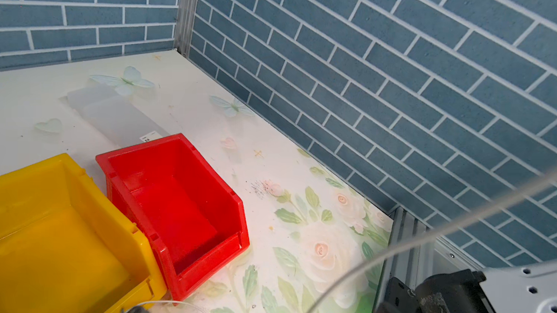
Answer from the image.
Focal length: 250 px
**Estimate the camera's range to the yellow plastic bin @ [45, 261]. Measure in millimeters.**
Around 272 millimeters

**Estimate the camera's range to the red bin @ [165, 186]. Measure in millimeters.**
Around 388 millimeters

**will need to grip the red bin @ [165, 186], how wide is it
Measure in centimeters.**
Around 11.5 centimeters

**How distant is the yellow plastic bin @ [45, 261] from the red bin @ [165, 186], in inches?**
Around 6.3 inches

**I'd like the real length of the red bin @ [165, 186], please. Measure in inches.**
Around 7.1 inches

